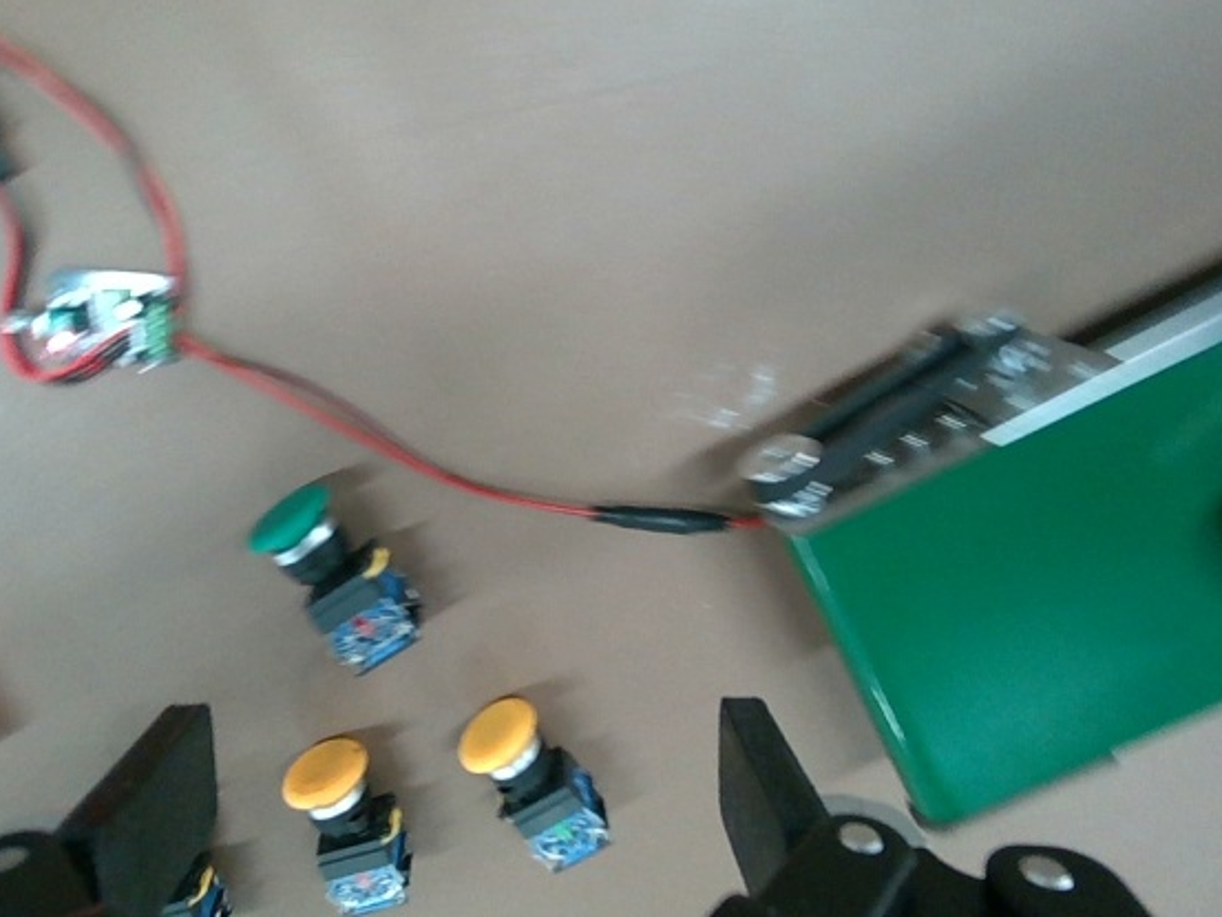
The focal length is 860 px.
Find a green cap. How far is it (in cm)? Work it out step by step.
Position in the image: (301, 509)
Endpoints: (260, 552), (325, 486)
Span in the image = √((325 - 260)² + (552 - 486)²) = 93 px
Physical span ≈ 3.7 cm
Depth = focal length × physical span / span in the image = 860 × 3.7 / 93 = 34.2 cm
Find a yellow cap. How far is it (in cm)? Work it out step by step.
Position in the image: (502, 730)
Endpoints: (465, 768), (529, 704)
Span in the image = √((529 - 465)² + (768 - 704)²) = 91 px
Physical span ≈ 3.9 cm
Depth = focal length × physical span / span in the image = 860 × 3.9 / 91 = 36.9 cm
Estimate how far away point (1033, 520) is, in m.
0.310
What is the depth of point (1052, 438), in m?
0.301
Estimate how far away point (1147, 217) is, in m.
0.353
